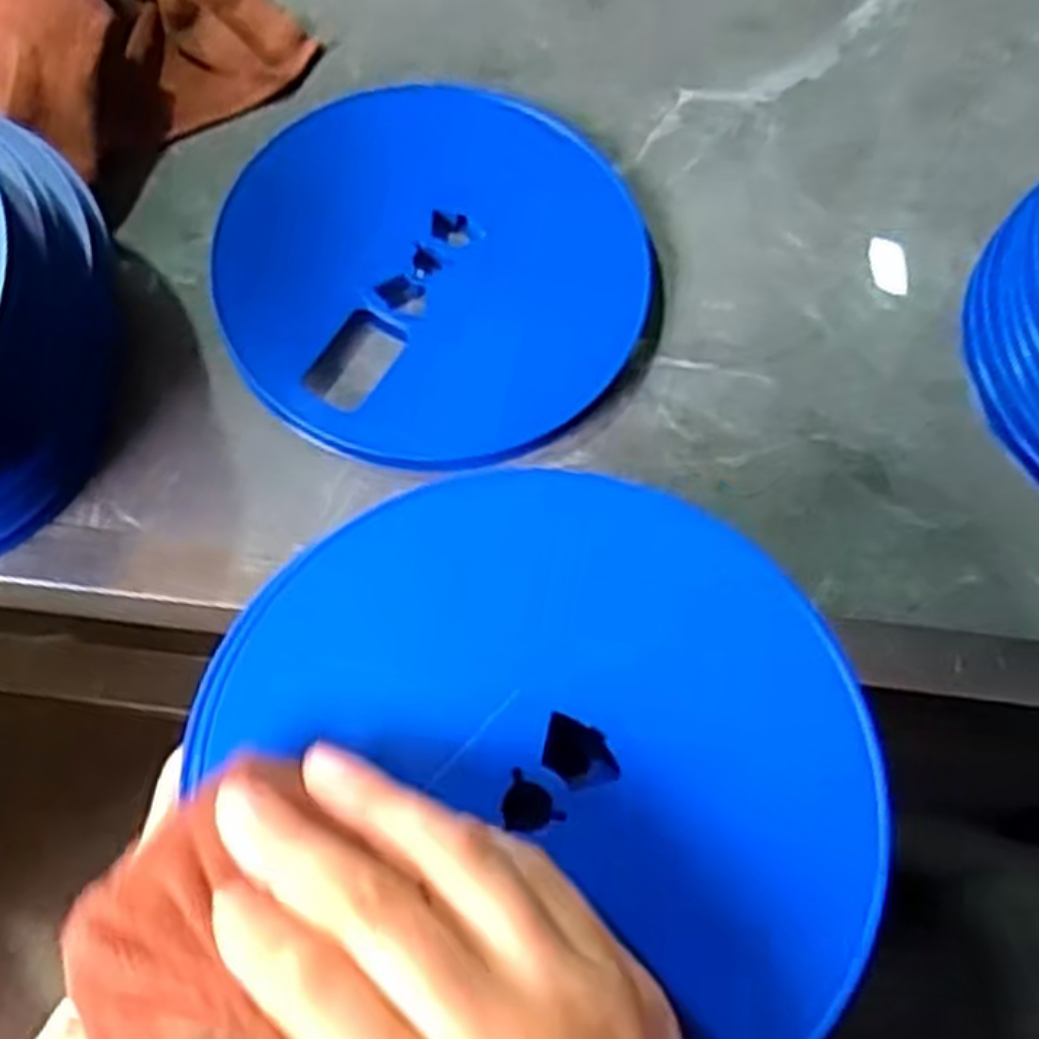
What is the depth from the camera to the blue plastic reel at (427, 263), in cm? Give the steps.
Edges: (210, 282), (658, 282)
True size parallel to the image plane ≈ 18.3 cm
Size in the image = 658 − 210 = 448 px
Focal length ≈ 1140 px
Depth = focal length × true size ÷ size in the image = 1140 × 18.3 ÷ 448 = 46.6 cm
